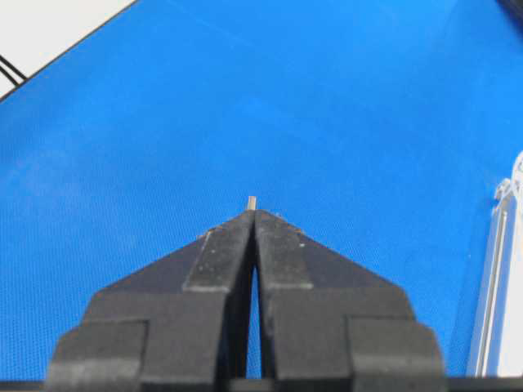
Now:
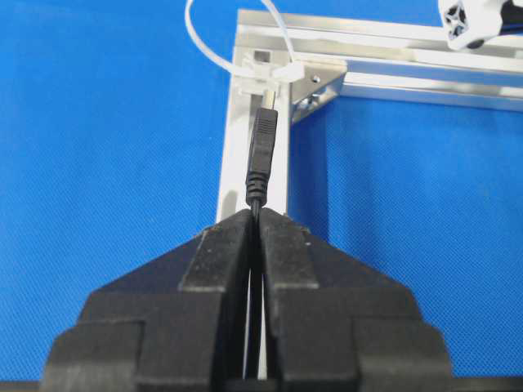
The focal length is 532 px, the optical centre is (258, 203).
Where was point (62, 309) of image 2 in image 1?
hidden
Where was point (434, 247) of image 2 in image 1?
out of view
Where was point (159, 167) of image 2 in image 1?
[428, 266]
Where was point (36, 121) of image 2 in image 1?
[330, 188]
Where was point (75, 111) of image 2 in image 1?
[362, 192]
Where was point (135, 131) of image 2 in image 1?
[410, 227]
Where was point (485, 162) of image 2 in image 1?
out of view
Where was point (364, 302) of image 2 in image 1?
on the gripper
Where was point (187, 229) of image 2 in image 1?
[447, 331]
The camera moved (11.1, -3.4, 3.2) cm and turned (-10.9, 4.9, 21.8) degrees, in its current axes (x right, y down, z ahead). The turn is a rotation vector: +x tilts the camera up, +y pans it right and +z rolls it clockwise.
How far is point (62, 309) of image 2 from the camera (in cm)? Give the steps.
Same point in image 1: hidden, so can't triangulate
Estimated depth ≈ 22.0 cm
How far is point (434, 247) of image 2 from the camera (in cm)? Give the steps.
Same point in image 1: out of view, so can't triangulate
Estimated depth ≈ 24.5 cm
